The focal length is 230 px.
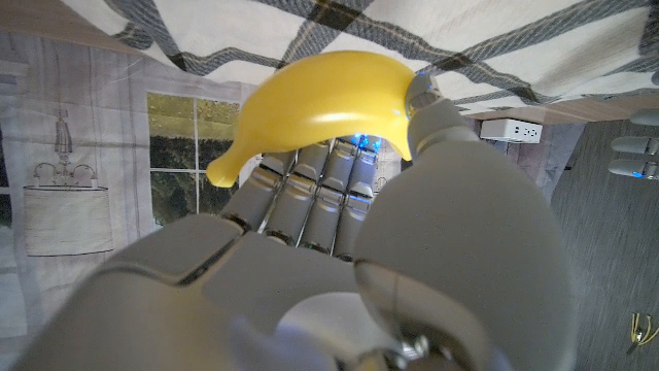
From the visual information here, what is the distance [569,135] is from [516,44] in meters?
0.724

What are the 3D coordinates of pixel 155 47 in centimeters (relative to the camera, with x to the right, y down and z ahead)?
(-23.2, -17.6, 29.9)

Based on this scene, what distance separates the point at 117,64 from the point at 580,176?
223.8 cm

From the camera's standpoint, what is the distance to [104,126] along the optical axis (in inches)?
15.32

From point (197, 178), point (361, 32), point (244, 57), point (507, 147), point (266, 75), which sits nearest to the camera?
point (361, 32)

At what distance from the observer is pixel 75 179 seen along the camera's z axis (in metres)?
0.387

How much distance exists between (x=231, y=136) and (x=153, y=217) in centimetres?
20.1

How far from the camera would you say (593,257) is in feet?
4.655

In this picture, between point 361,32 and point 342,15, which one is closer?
point 342,15

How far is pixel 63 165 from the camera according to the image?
0.380 m

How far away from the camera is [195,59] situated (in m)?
0.288

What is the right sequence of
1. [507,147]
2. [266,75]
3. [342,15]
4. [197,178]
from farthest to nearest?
1. [507,147]
2. [197,178]
3. [266,75]
4. [342,15]

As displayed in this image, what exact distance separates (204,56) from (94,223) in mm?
351

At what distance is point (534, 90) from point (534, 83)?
1.7cm

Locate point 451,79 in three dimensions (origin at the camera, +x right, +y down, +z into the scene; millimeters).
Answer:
(174, -154, 337)

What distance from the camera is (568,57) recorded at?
23.7cm

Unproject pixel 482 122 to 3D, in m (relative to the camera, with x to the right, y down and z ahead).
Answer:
(0.416, -0.184, 0.640)

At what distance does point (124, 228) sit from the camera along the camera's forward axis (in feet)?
1.370

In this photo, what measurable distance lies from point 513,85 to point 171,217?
61.1cm

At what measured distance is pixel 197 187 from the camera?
0.445 metres

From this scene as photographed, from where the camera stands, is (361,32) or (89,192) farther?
(89,192)

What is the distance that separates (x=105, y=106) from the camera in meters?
0.386

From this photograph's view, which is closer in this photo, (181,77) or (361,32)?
(361,32)
